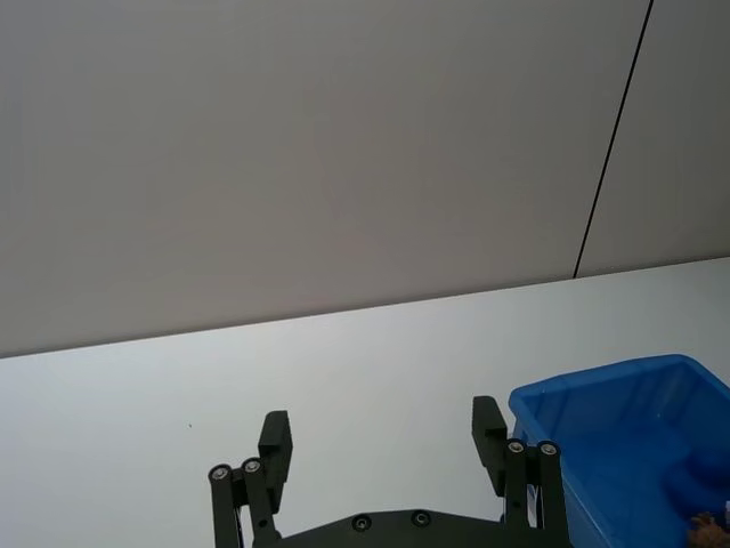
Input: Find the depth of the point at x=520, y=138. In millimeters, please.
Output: around 499 mm
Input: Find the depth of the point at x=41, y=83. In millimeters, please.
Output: around 362 mm
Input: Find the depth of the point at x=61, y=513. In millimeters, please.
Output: around 334 mm
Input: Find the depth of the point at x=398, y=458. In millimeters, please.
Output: around 384 mm
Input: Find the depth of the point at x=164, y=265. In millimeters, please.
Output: around 471 mm
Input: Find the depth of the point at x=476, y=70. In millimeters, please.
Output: around 448 mm
